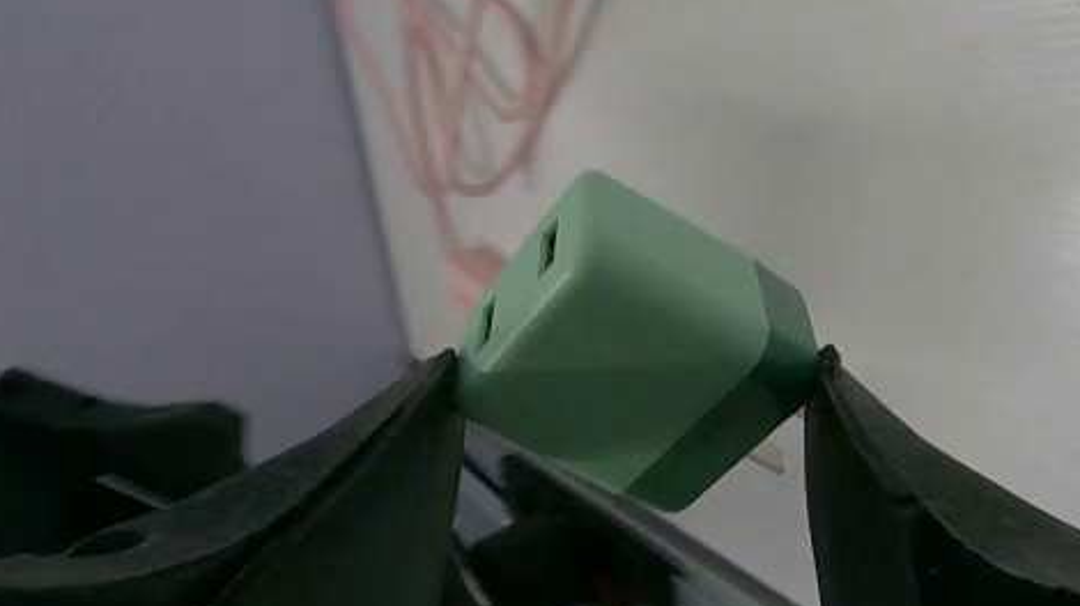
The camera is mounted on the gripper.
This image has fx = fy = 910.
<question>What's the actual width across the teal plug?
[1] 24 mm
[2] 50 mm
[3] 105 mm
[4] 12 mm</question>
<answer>2</answer>
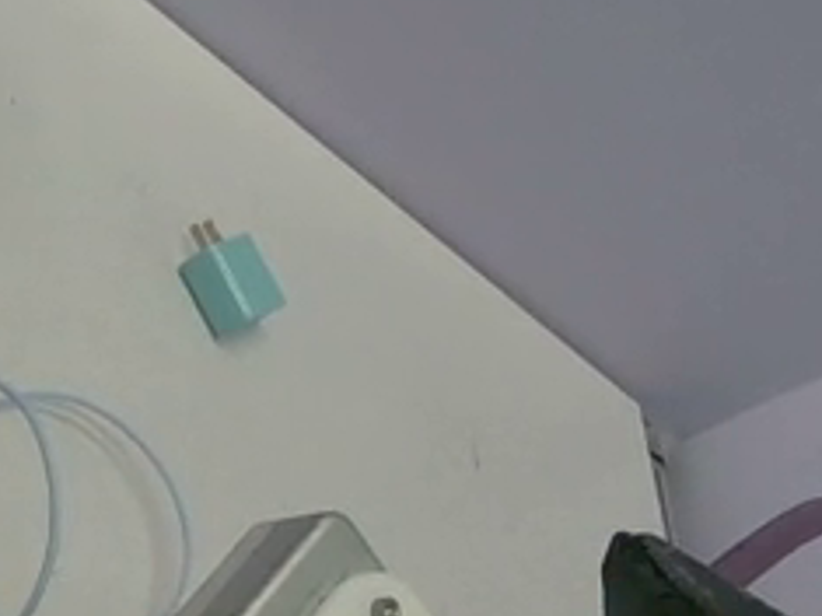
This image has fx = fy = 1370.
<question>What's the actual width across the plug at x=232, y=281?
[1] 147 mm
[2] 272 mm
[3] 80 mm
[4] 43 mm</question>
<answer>4</answer>
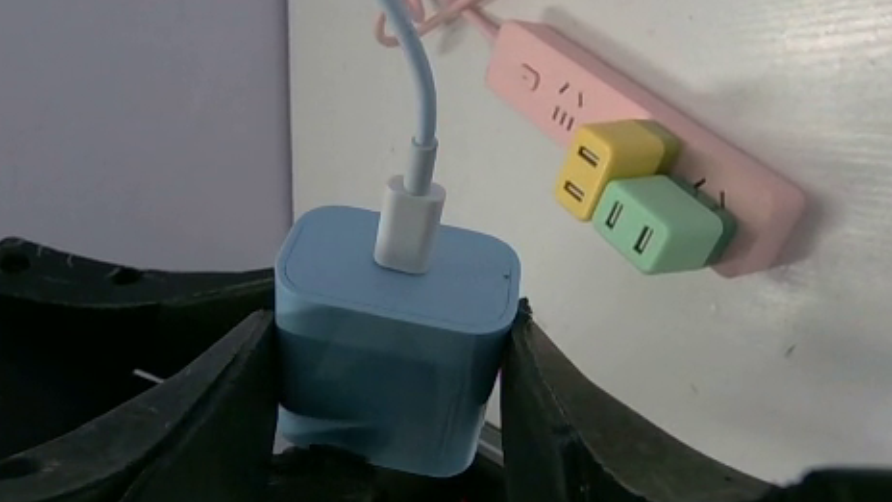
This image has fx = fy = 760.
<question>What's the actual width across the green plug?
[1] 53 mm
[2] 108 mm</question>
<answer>1</answer>
